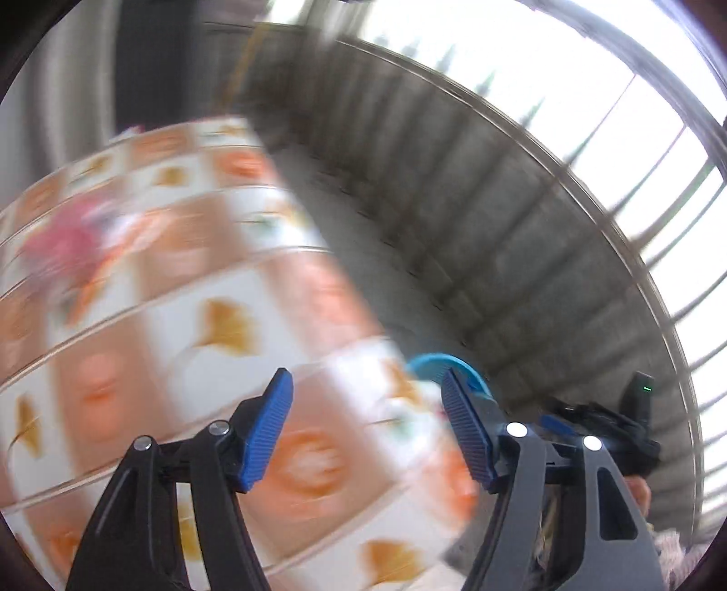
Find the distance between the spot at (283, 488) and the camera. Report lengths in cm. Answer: Approximately 12.9 centimetres
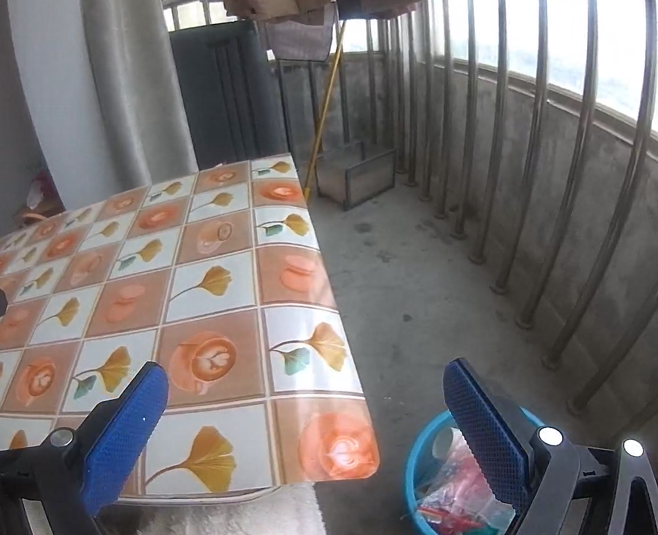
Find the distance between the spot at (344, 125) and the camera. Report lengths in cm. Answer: Approximately 159.4 centimetres
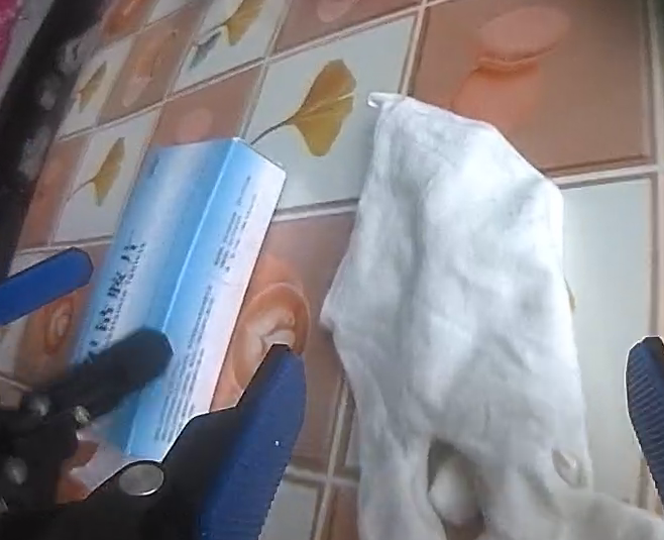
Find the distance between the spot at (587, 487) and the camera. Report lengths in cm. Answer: Approximately 13.0 centimetres
